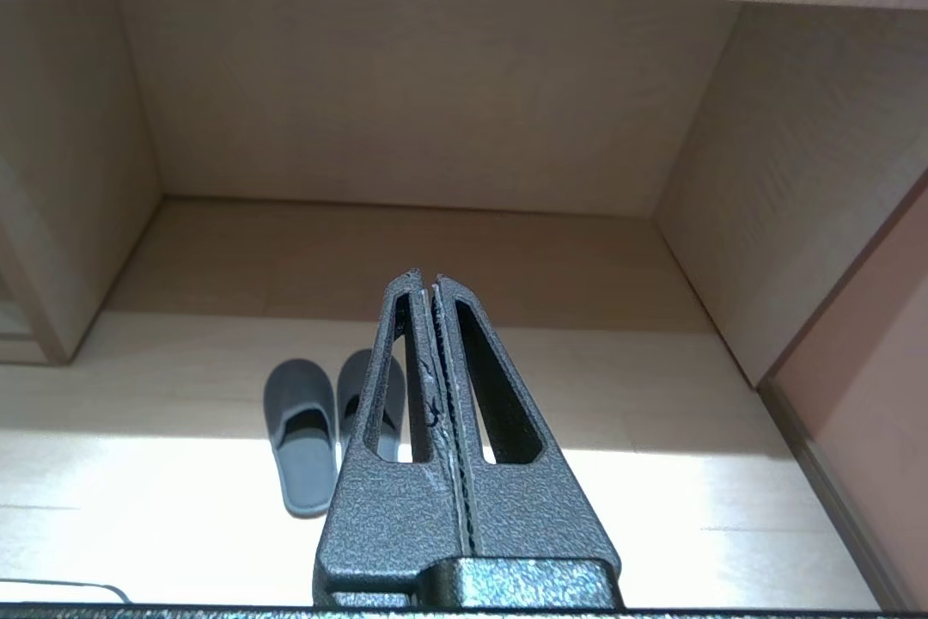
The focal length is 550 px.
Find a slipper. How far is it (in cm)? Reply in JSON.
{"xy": [301, 419], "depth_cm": 84.0}
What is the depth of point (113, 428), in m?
0.847
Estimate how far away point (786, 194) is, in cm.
88.1
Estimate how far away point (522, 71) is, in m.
1.098
